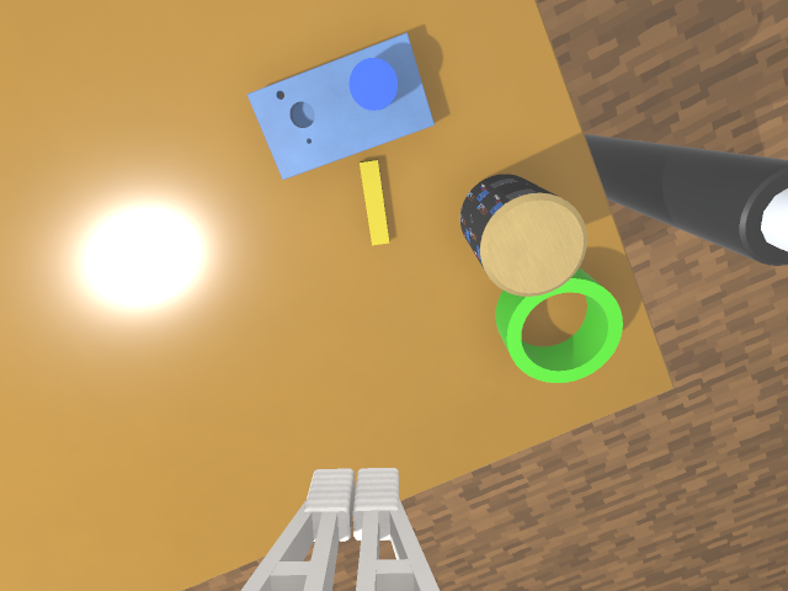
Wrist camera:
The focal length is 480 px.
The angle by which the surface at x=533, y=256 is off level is 0°.
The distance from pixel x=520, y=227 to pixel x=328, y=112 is 17.7 cm.
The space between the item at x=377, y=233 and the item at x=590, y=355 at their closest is 11.8 cm.
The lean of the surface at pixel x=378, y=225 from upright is 90°.
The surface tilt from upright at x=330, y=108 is 90°.
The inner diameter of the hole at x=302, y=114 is 2.0 cm.
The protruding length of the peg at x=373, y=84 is 3.2 cm.
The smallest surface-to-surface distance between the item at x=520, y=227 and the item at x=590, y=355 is 2.0 cm.
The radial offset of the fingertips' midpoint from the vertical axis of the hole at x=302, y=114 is 9.6 cm.
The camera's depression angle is 69°.
